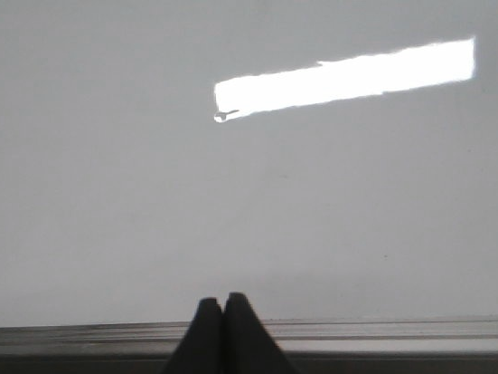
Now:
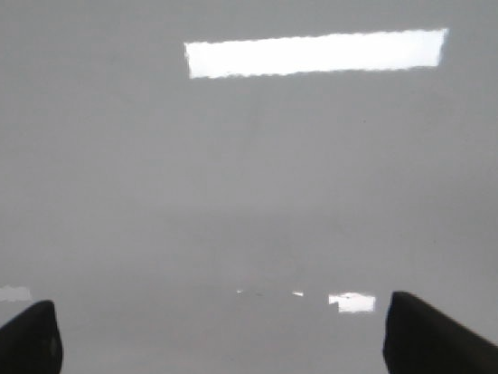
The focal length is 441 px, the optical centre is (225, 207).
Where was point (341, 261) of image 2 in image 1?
[375, 124]
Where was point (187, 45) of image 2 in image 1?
out of view
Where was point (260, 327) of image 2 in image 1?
[289, 209]
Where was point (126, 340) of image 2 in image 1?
[141, 241]
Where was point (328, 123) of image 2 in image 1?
out of view
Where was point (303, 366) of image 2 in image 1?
[342, 246]
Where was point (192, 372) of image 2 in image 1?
[216, 267]
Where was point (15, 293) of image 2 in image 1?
[26, 206]
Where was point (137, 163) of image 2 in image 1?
[145, 57]
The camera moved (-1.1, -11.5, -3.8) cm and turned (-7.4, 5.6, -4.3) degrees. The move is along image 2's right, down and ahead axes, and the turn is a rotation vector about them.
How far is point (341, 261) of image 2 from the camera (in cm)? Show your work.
In image 1: (375, 124)
Lens distortion: small
Without the rotation = (375, 124) rotated by (7.4, -5.6, 4.3) degrees = (340, 77)
Parallax in y = 77 - 261 = -184 px
Pixels from centre = 77 - 207 = -130 px
Depth = (focal length * move down - pixels from centre * move ahead) / parallax = (441 * (-11.5) - (-130) * (-3.8)) / (-184) = (-5071.5 - 494) / (-184) = -5565.5 / (-184) = 30.2 cm
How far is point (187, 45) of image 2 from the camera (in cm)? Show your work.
In image 1: out of view, so can't triangulate
Estimated depth ~ 32.2 cm
